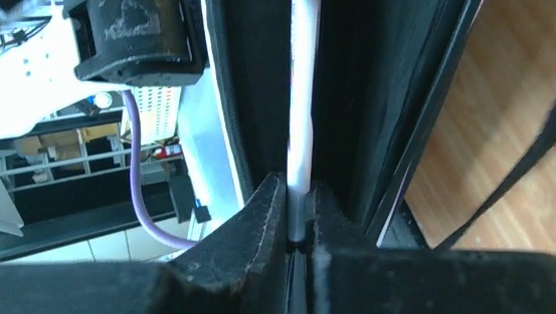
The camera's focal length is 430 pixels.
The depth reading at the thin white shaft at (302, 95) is 107 mm.
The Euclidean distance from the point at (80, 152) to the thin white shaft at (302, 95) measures 5143 mm.
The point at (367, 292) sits 33 mm from the camera.
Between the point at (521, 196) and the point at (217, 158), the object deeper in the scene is the point at (217, 158).
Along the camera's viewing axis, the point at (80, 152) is 4804 mm out.
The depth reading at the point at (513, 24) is 161 mm.
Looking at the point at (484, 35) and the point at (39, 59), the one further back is the point at (39, 59).
